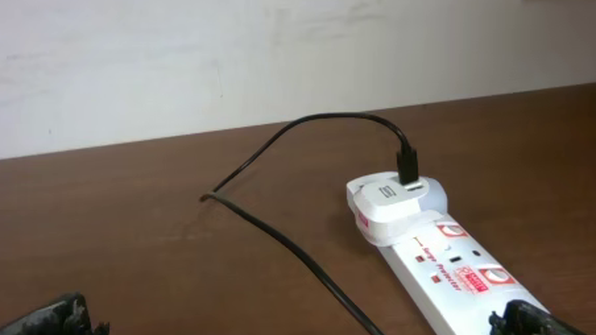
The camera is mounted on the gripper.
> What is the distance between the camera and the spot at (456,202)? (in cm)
About 40.7 cm from the camera.
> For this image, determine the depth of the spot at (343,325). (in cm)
About 30.4 cm from the camera.
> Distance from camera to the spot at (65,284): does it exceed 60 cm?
No.
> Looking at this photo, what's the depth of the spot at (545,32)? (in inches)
Estimated at 22.4 in.
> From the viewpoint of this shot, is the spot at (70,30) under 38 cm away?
No.
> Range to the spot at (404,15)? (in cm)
Estimated at 55.7 cm.
